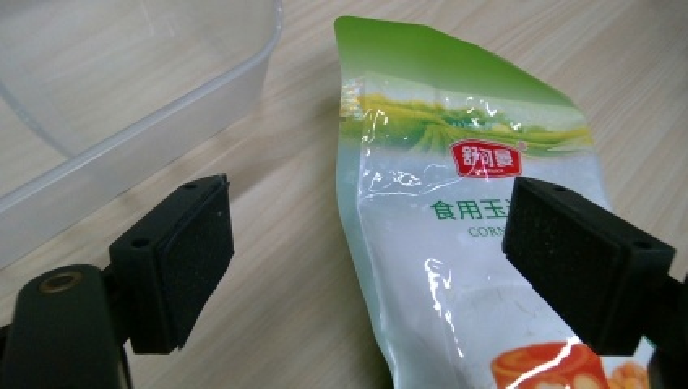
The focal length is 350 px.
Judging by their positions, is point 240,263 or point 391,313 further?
point 240,263

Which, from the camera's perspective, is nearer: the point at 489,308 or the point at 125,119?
the point at 489,308

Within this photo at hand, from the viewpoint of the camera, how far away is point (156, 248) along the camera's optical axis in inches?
2.59

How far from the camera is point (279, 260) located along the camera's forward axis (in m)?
0.157

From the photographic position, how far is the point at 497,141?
0.566 ft

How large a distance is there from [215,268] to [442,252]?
9.0 cm

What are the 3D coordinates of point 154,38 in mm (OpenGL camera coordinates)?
(-95, 79, -176)

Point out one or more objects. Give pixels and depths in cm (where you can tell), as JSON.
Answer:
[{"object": "table", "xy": [276, 323], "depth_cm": 14.9}, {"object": "clear plastic tub", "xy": [122, 104]}, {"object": "green snack bag", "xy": [479, 235], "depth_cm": 14.7}]

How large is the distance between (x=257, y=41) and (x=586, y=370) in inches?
8.24

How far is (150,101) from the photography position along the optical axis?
0.166 m

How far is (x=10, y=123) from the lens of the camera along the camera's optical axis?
150 millimetres

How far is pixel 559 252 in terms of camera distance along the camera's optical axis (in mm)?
82

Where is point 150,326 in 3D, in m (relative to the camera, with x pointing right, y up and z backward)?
(-0.038, -0.026, -0.069)

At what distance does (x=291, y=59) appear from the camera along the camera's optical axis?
0.622 ft

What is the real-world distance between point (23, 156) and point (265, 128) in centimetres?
10.1

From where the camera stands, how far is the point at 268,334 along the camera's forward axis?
0.483 ft

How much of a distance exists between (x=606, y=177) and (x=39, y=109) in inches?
11.88
